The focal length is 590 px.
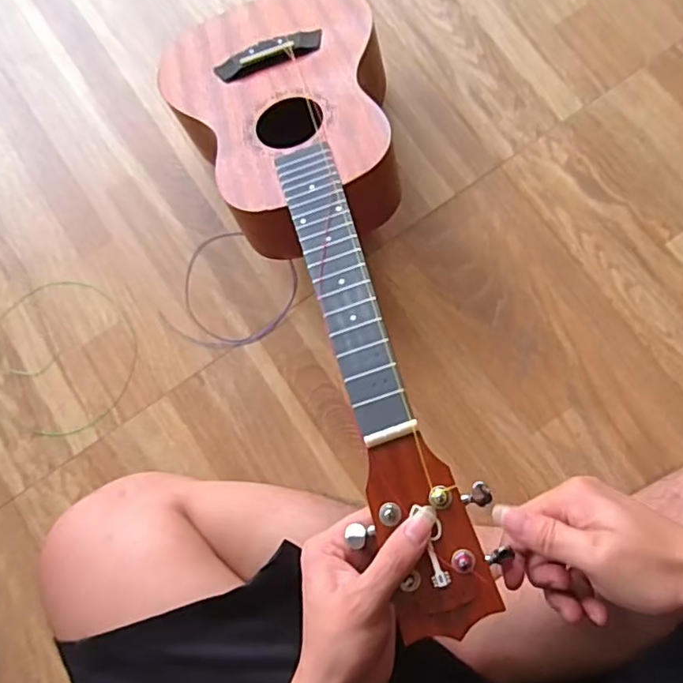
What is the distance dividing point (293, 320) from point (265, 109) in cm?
19.1

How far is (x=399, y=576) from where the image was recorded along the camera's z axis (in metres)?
0.326

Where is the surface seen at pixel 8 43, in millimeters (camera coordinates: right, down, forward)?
(-376, -336, 730)

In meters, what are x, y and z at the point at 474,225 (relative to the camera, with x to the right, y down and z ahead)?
(0.135, -0.117, 0.595)

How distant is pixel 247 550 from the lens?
1.389 feet

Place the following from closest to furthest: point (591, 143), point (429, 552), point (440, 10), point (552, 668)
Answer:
point (429, 552) → point (552, 668) → point (591, 143) → point (440, 10)

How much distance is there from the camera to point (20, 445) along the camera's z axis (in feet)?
2.010

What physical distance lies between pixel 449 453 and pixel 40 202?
51.2cm

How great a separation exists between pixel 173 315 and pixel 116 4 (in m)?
0.376

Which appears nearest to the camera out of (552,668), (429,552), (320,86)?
(429,552)

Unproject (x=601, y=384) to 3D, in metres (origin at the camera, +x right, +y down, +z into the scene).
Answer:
(0.248, 0.041, 0.538)

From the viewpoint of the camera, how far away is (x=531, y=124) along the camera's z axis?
2.009 feet

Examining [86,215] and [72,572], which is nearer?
[72,572]

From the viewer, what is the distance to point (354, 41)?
548 mm

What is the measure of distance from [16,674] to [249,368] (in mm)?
367

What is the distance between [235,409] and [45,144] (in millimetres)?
367

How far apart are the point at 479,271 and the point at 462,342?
0.246ft

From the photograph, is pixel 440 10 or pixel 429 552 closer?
pixel 429 552

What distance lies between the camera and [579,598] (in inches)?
13.68

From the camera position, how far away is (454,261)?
1.928 ft

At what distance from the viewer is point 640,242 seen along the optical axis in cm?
56.5

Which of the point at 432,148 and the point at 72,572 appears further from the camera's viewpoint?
the point at 432,148

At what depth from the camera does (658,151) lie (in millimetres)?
586
